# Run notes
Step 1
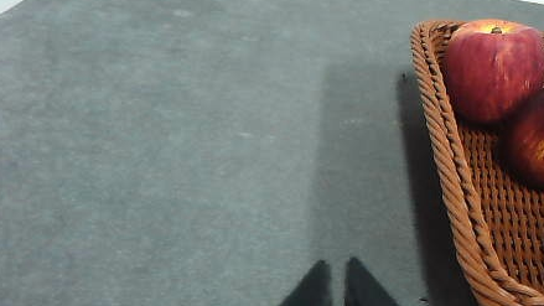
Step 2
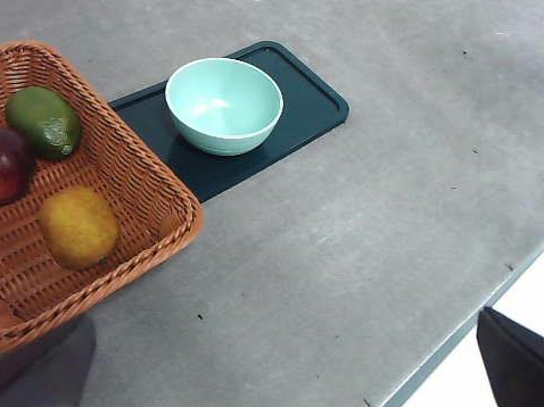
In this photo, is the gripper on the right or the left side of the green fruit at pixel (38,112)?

Right

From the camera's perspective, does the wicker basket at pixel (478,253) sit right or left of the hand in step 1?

Right

